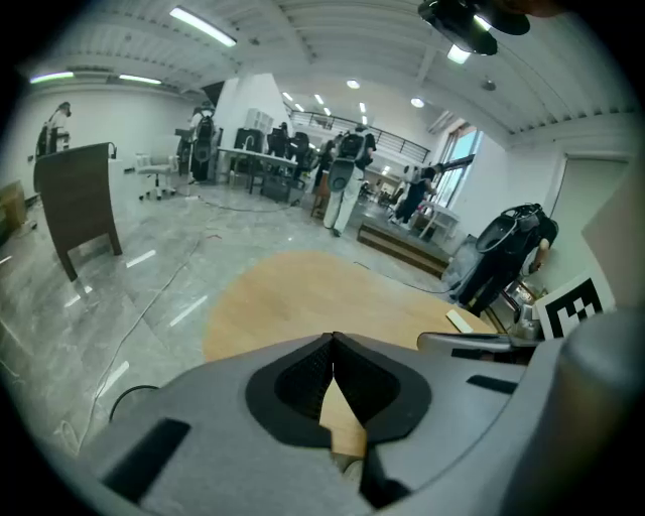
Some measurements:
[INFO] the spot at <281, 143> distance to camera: 281.7 cm
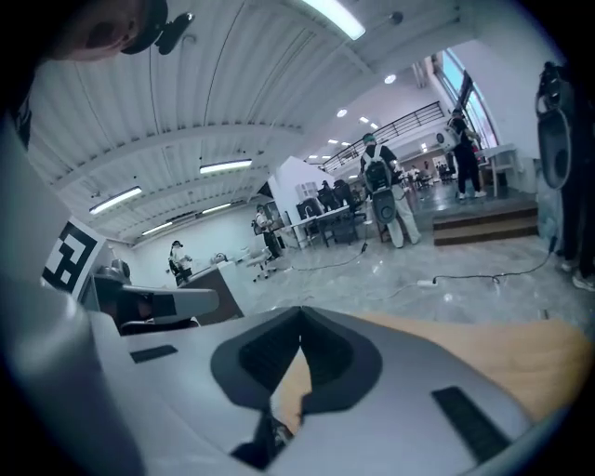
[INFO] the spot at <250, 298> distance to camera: 209.1 cm
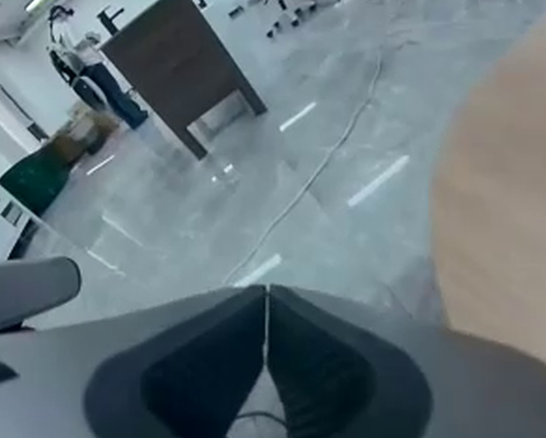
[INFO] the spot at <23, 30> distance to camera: 357.3 cm
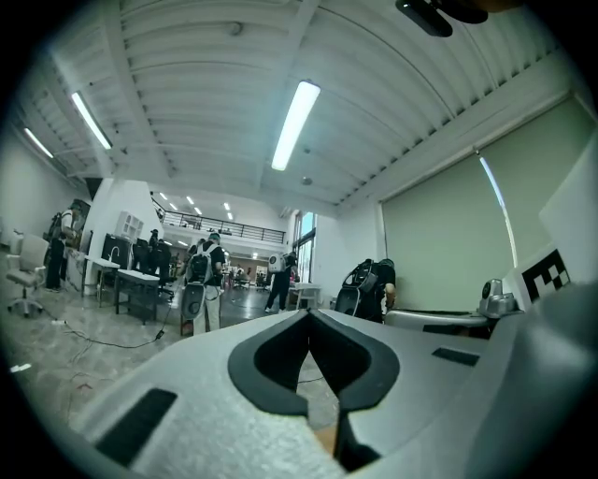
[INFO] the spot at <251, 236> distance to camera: 493.2 cm
